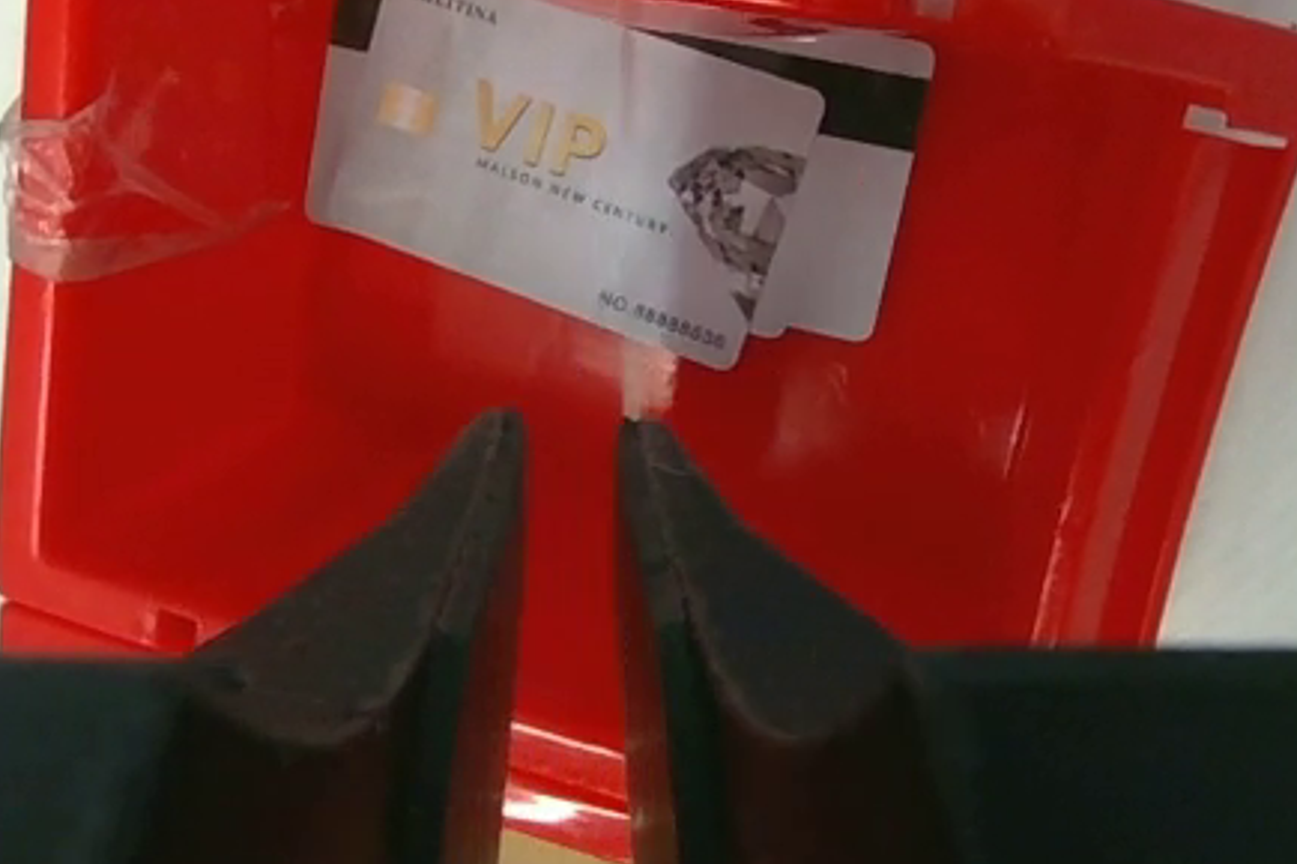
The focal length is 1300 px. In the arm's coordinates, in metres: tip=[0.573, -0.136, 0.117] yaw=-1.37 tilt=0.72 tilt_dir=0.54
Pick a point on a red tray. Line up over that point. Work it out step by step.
Red tray: at (252, 369)
Going straight down, the gripper lands at: (718, 281)
Offset right in the image: about -0.086 m
Offset up in the image: about -0.019 m
Image right, in the arm's axes = (cos(yaw), sin(yaw)) = (cos(-1.37), sin(-1.37)) = (0.199, -0.980)
Image up, in the arm's axes = (-sin(yaw), cos(yaw)) = (0.980, 0.199)
Move = offset right * image right + offset up * image up = -0.086 * (0.199, -0.980) + (-0.019) * (0.980, 0.199) = (-0.036, 0.080) m
Target = tip + move = (0.573, -0.136) + (-0.036, 0.080) = (0.537, -0.056) m
Distance to move = sqrt((-0.036)^2 + 0.080^2) = 0.088 m
Already lined up (within 0.02 m)? 0.088 >= 0.02, so no
